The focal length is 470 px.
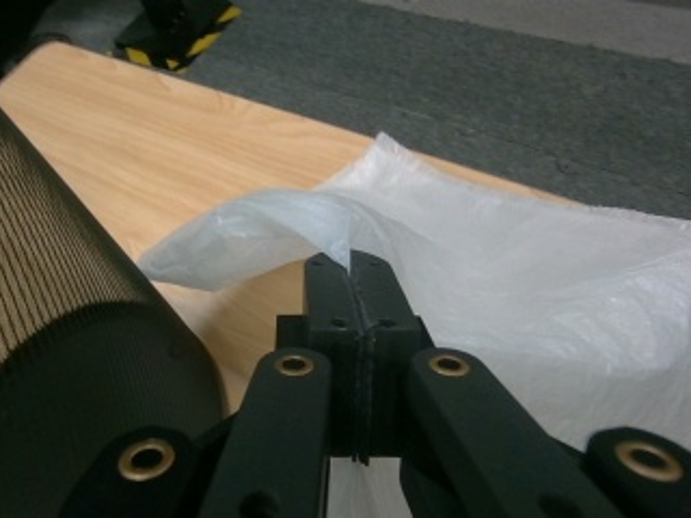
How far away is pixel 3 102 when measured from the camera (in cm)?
48.1

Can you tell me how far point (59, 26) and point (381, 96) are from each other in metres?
1.22

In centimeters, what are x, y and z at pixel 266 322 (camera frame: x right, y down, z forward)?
(-5.6, 4.5, 33.0)

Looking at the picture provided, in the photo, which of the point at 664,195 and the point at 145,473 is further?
the point at 664,195

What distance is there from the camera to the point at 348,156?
39.5 cm

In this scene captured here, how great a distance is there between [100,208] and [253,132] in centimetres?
15.2

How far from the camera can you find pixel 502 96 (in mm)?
1182

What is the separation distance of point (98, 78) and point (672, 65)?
4.136ft

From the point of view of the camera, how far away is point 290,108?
1.25 m

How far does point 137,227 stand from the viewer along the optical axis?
38.1 centimetres

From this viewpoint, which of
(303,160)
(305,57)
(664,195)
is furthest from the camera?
(305,57)

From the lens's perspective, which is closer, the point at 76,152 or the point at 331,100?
the point at 76,152

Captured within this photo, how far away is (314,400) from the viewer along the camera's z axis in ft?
0.20

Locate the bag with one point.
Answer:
(547, 281)

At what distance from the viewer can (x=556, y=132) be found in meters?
1.11

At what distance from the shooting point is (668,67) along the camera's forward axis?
3.823ft

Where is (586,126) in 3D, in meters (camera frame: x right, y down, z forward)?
(0.540, -0.300, 1.111)

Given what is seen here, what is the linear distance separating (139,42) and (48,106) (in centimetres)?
118.7
